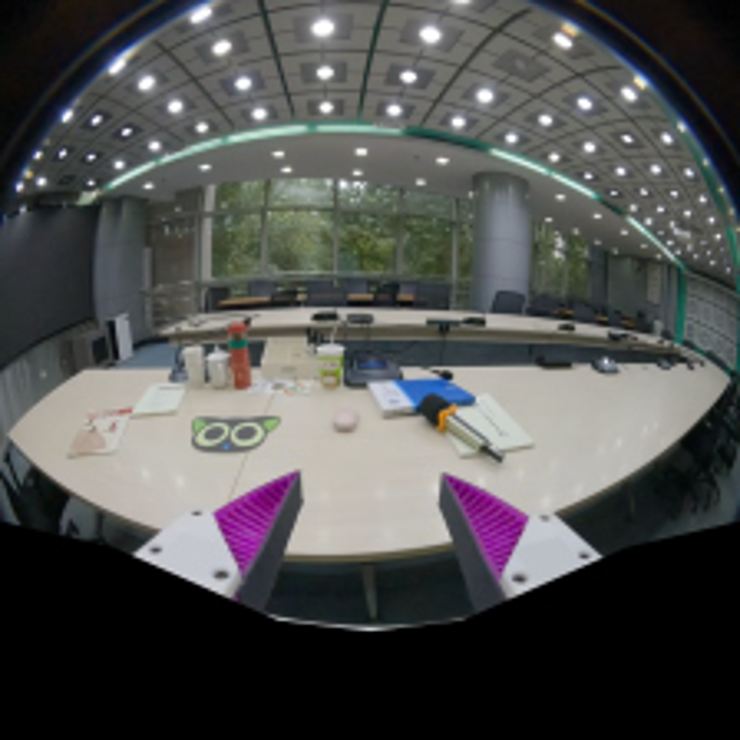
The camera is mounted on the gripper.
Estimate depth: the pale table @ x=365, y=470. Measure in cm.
55.9 cm
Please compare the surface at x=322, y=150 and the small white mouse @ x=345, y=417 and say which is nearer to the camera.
the small white mouse @ x=345, y=417
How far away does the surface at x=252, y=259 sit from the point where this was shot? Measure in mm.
4952 mm
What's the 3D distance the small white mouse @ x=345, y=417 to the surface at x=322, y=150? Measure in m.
4.218 m
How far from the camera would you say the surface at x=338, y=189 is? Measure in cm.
477.0 cm
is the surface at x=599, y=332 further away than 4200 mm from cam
no
